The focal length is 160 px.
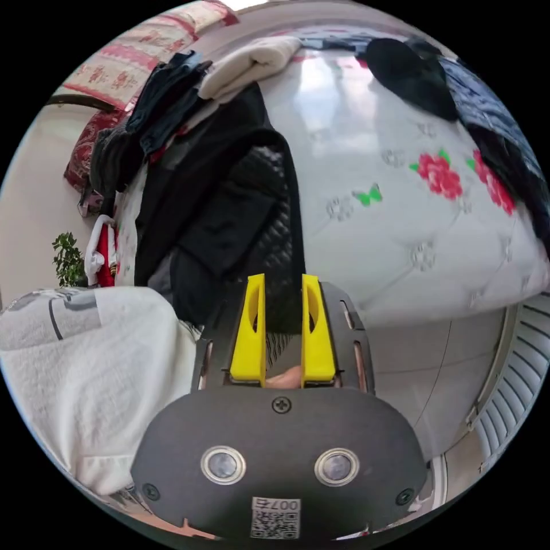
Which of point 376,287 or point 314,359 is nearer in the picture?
point 314,359

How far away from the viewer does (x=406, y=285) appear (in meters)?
0.126

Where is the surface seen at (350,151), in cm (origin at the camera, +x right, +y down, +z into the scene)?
(8.9, -15.3, 14.4)

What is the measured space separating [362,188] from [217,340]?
7.44 inches

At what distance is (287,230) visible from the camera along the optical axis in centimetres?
17.6

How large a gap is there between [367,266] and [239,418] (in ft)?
0.510

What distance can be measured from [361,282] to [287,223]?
0.102 m

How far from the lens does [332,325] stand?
0.077 meters

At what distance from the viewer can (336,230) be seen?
0.155m

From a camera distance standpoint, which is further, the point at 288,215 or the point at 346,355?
the point at 288,215

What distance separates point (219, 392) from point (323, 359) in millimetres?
44

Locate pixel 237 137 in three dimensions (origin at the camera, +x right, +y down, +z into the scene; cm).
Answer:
(-5.9, -21.7, 18.3)

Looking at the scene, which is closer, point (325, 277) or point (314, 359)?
point (314, 359)

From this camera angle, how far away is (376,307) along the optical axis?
142 mm

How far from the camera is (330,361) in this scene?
0.062 m

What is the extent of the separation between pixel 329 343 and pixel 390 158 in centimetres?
20.7

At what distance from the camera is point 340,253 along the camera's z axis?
154mm

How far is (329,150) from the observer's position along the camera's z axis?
153 mm

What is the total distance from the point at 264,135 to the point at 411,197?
20.6 centimetres

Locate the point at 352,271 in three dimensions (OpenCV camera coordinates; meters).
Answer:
(0.076, -0.009, 0.149)

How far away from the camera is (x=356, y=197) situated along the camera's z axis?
14.5 cm
